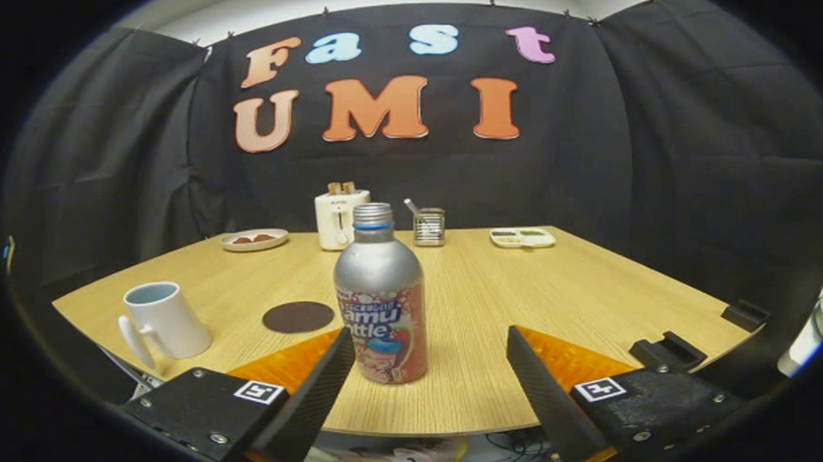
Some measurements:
In a Ken Burns effect going from the white cup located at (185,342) to the bottle located at (375,270), does the view drift left or right? -> Right
Which way, left or right in the camera's view, would the white cup move if kicked on the side turned away from the bottle located at (375,270)? -> Right
In pixel coordinates where y counts downward from the top row, which of the white cup or the bottle located at (375,270) has the larger y value? -> The white cup
